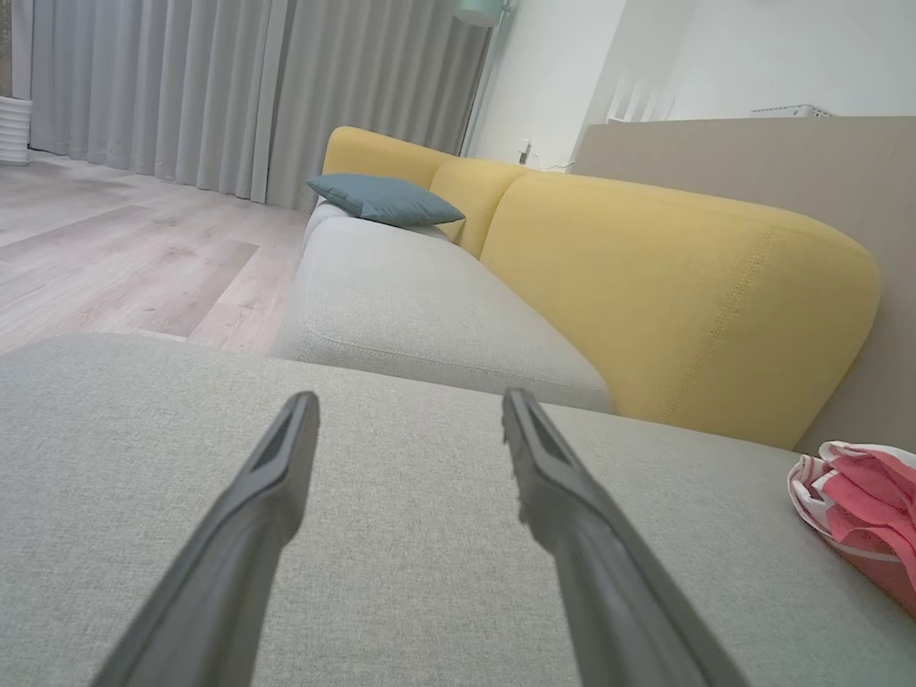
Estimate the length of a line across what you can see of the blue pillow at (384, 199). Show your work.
Real size ~ 65.6 cm
Edges: (307, 181), (464, 219)
Size in the image = sqrt((464 - 307)**2 + (219 - 181)**2) = 162 px
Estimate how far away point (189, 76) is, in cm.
320.9
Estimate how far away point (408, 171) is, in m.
2.774
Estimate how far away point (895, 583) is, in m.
0.338
